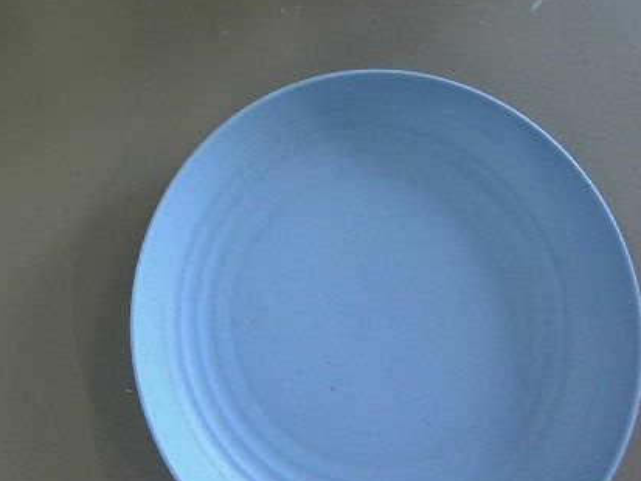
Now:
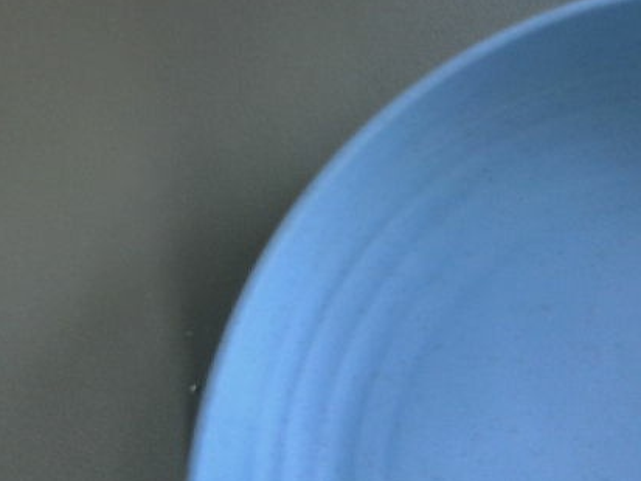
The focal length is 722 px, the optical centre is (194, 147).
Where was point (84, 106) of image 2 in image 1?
[99, 118]
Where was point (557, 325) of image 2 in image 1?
[317, 230]
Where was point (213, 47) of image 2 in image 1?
[162, 94]
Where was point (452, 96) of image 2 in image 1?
[262, 116]
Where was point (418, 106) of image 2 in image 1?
[245, 118]
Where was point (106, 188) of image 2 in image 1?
[107, 157]
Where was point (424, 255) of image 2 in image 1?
[254, 192]
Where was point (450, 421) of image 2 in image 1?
[264, 273]
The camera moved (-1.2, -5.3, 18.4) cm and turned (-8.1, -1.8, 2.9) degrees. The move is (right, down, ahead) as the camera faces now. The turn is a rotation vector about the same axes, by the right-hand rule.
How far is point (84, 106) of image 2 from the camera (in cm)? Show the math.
Match in image 1: (99, 118)
Lens distortion: small
With the camera's turn undone = (99, 118) rotated by (8.1, 1.8, -2.9) degrees = (117, 19)
Disparity in y = 19 - 106 = -87 px
Pixels from centre = 19 - 147 = -128 px
Depth = (focal length * move down - pixels from centre * move ahead) / disparity = (722 * (-5.3) - (-128) * 18.4) / (-87) = (-3826.6 - (-2355.2)) / (-87) = -1471.4 / (-87) = 16.9 cm
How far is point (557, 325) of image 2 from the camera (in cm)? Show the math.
Match in image 1: (317, 230)
Lens distortion: small
With the camera's turn undone = (317, 230) rotated by (8.1, 1.8, -2.9) degrees = (341, 121)
Disparity in x = 341 - 557 = -216 px
Pixels from centre = 341 - 194 = 147 px
Depth = (focal length * move right - pixels from centre * move ahead) / disparity = (722 * (-1.2) - 147 * 18.4) / (-216) = (-866.4 - 2704.8) / (-216) = -3571.2 / (-216) = 16.5 cm
